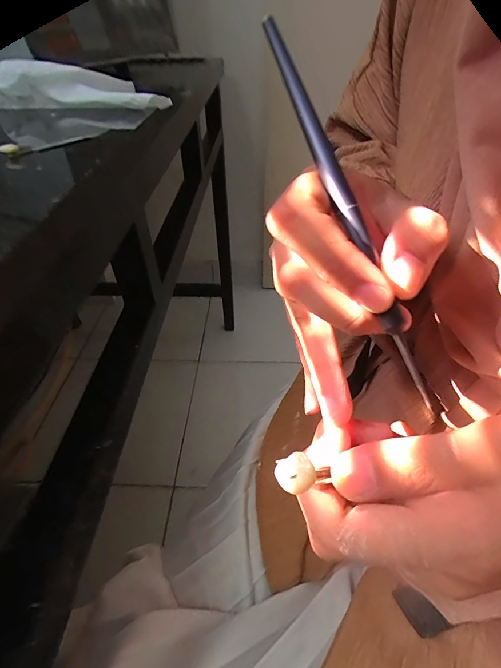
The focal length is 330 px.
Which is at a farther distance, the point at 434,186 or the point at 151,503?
the point at 151,503

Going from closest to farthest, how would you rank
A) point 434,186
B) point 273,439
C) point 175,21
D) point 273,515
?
1. point 434,186
2. point 273,515
3. point 273,439
4. point 175,21

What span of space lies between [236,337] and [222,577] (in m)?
1.017

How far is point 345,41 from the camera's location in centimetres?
93.9

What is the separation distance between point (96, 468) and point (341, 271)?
7.39 inches

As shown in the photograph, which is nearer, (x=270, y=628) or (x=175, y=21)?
(x=270, y=628)

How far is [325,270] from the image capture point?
0.366 ft

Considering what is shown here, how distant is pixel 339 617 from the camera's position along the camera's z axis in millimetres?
193

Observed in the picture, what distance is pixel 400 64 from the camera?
0.744 ft

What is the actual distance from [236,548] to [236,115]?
0.885 metres

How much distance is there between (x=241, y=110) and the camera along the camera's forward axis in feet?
2.682

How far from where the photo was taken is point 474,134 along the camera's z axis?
13.9 centimetres

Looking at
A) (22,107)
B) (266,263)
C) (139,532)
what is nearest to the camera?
(22,107)

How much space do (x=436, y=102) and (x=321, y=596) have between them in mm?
304

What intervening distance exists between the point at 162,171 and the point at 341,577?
0.352 metres

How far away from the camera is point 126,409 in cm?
23.9

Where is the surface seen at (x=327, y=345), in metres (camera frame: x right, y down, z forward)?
(0.031, 0.005, 0.135)

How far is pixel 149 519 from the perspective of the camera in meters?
0.788

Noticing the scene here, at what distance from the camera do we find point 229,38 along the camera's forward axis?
717 mm

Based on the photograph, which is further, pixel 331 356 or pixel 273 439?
pixel 273 439

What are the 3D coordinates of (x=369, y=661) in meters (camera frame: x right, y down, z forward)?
(0.059, 0.164, 0.167)

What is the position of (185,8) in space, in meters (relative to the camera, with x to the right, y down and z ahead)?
(-0.110, -0.550, 0.565)

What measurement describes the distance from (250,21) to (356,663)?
1080mm
